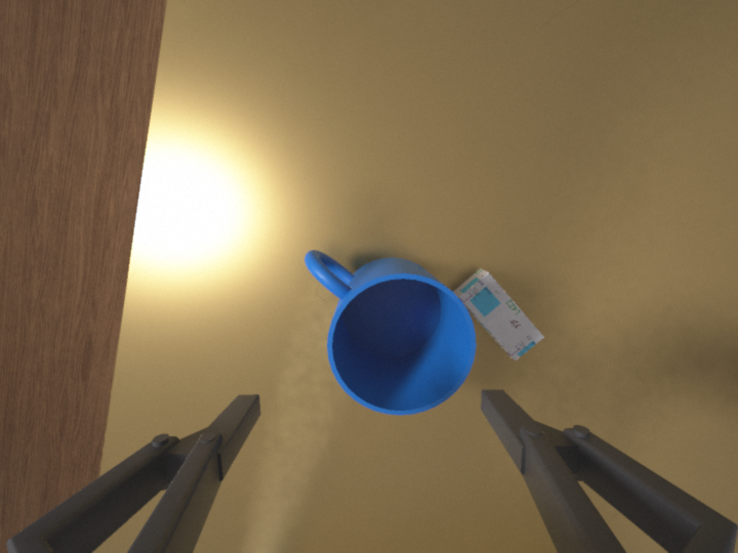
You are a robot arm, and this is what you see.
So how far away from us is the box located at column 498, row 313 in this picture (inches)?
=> Around 10.2 inches
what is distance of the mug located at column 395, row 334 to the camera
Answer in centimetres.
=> Around 27.9 centimetres
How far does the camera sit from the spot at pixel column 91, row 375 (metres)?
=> Around 1.159 metres
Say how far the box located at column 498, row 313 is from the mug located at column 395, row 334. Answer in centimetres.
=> Around 8.5 centimetres
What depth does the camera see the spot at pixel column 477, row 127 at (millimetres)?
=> Around 256 millimetres
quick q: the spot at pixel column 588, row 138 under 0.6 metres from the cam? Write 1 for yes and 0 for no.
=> 1
